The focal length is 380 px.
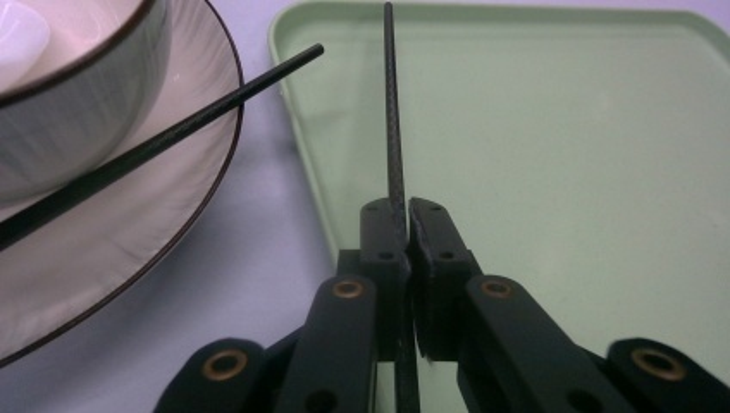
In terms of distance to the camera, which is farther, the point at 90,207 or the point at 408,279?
the point at 90,207

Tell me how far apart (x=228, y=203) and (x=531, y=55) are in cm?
20.6

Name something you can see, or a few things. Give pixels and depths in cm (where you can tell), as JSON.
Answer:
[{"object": "bowl", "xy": [78, 95], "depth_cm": 7.6}, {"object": "thin black chopstick", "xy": [391, 121]}, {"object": "white plate", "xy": [155, 207], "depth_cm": 12.4}, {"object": "green tray", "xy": [560, 129], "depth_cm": 21.2}]

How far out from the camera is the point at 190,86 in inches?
5.66

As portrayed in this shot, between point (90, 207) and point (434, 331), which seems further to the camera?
point (90, 207)

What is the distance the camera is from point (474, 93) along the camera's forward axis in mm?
205

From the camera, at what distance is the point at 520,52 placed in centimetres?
23.4

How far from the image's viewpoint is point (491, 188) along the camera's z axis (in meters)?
0.179

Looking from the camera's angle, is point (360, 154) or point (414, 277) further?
point (360, 154)

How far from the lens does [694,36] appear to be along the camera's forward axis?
12.24 inches

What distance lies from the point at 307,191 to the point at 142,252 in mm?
65

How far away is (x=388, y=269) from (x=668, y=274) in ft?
0.605

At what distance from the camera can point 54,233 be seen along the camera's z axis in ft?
0.391

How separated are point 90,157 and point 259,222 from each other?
0.060 m

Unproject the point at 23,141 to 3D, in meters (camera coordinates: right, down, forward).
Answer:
(-0.069, -0.013, 0.075)

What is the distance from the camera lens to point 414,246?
89mm

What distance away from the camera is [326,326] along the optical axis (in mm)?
61

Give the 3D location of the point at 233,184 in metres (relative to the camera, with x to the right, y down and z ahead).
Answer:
(-0.052, -0.009, 0.147)
